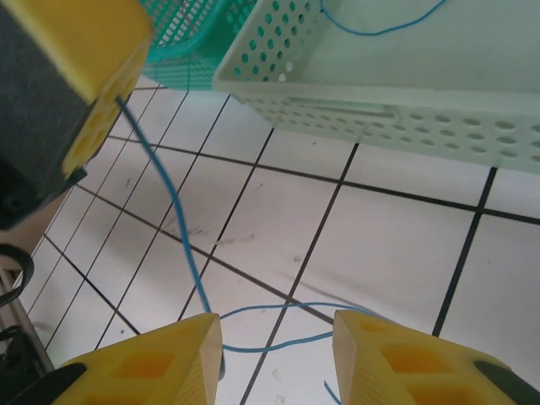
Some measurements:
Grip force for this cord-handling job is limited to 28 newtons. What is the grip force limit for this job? The grip force limit is 28 newtons.
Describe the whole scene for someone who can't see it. A white surface with a grid of dark lines has two baskets at the top, one teal and one a pale greenish white. Blue cord lies in loops on the surface, and another piece of it is inside the paler basket. Yellow gripper fingers reach in from the bottom, and a yellow and black device is at the upper left.
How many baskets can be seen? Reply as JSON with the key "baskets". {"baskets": 2}
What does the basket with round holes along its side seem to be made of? Molded plastic
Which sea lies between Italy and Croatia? The Adriatic Sea lies between Italy and Croatia.
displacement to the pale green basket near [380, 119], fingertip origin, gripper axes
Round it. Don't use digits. Right by seven centimetres, up by three centimetres, forward by fourteen centimetres.
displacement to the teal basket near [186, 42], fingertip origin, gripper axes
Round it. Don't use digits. Left by eight centimetres, up by seven centimetres, forward by twenty-five centimetres.
